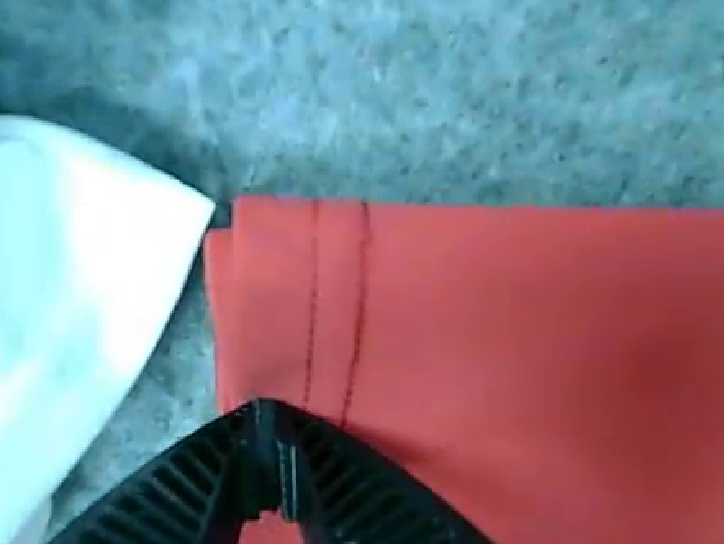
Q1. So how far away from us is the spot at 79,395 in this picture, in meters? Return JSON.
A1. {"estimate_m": 0.093}

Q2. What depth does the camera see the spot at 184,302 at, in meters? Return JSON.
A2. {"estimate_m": 0.107}

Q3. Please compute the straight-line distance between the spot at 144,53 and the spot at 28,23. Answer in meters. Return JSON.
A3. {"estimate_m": 0.015}

